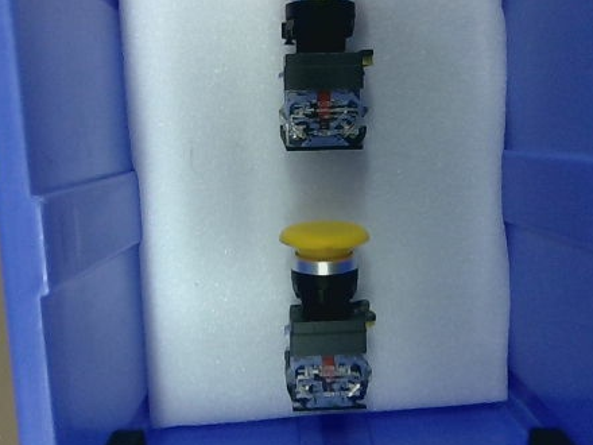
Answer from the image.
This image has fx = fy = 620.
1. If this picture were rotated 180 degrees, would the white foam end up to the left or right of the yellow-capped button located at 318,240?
right
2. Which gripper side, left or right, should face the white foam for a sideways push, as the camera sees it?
left
